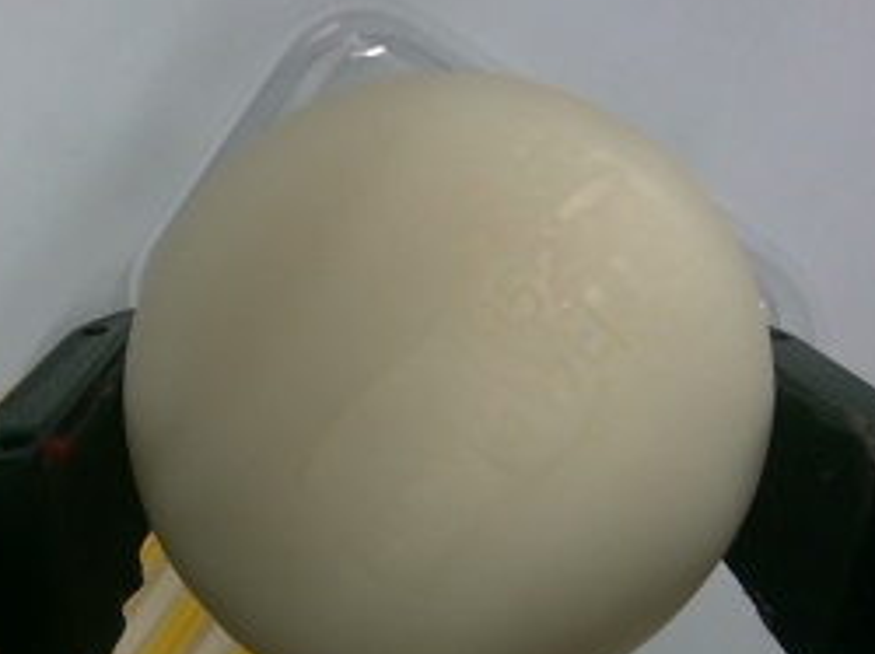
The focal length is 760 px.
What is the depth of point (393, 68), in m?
0.181
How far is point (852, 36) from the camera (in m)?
0.167
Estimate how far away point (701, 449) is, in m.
0.072
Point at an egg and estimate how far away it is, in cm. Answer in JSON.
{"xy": [449, 354], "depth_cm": 6.9}
